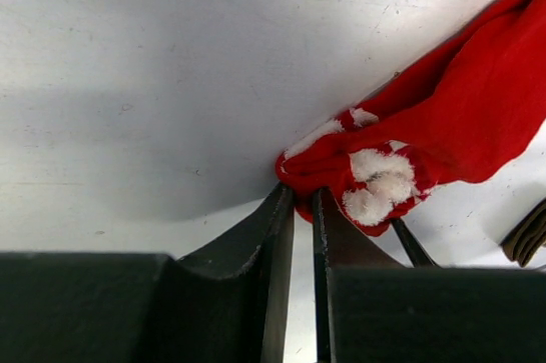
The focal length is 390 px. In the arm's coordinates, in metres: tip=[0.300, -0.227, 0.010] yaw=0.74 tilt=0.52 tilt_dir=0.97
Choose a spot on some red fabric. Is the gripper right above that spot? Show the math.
Red fabric: at (468, 107)
Going straight down, the gripper lands at: (303, 189)
Gap right in the picture ≈ 0.066 m
Gap up in the picture ≈ 0.021 m
Picture right, in the arm's axes = (cos(yaw), sin(yaw)) = (cos(0.74), sin(0.74)) = (0.738, 0.674)
Picture up, in the arm's axes = (-sin(yaw), cos(yaw)) = (-0.674, 0.738)
Move = gap right × picture right + gap up × picture up = 0.066 × (0.738, 0.674) + 0.021 × (-0.674, 0.738) = (0.035, 0.060) m
New position = tip + move = (0.300, -0.227) + (0.035, 0.060) = (0.335, -0.167) m
Length of the move = √(0.035² + 0.060²) = 0.069 m
Lined up (within 0.02 m)? 0.069 ≥ 0.02, so no
